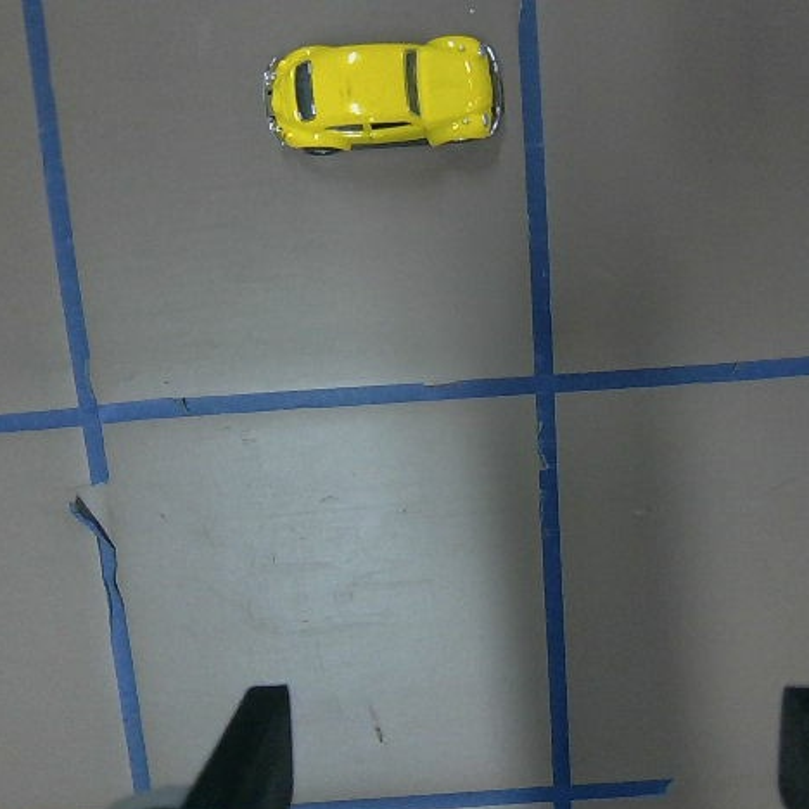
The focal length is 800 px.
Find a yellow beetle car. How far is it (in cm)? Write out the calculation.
Location: (356, 95)
Edges: (264, 104), (500, 84)
Span in pixels = √((500 - 264)² + (104 - 84)²) = 237 px
Actual span ≈ 11.6 cm
Depth = focal length × actual span / span in pixels = 800 × 11.6 / 237 = 39.2 cm
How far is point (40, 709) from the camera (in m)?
0.454
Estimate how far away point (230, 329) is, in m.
0.419
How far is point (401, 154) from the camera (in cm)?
40.6
